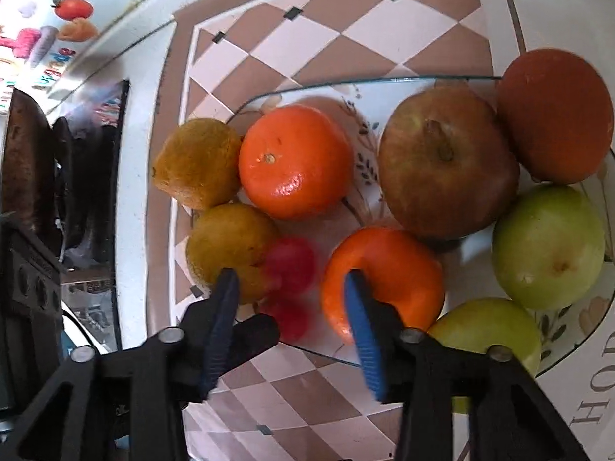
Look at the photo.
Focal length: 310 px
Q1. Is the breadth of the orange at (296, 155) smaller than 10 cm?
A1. yep

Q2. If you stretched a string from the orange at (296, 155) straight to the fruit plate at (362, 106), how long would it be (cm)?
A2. around 5.4 cm

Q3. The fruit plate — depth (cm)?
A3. around 16.7 cm

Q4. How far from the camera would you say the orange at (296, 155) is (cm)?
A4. around 14.8 cm

